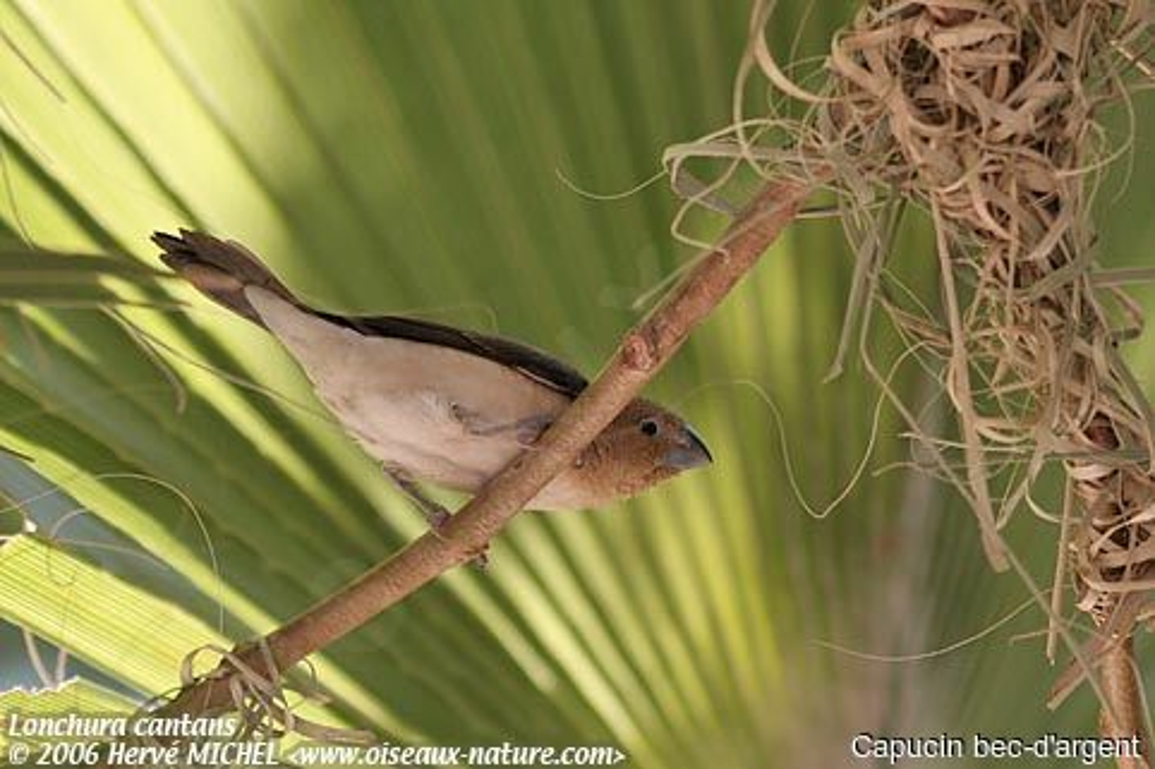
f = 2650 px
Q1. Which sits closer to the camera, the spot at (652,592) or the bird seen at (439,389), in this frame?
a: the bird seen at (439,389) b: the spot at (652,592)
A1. a: the bird seen at (439,389)

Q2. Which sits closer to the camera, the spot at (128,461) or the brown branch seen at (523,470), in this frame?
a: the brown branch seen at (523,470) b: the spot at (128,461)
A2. a: the brown branch seen at (523,470)

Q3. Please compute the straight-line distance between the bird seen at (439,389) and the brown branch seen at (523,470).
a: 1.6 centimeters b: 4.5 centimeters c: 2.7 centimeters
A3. b: 4.5 centimeters

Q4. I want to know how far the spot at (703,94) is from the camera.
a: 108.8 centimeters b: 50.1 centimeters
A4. b: 50.1 centimeters

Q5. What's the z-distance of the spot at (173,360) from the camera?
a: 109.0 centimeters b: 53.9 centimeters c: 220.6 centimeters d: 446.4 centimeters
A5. b: 53.9 centimeters

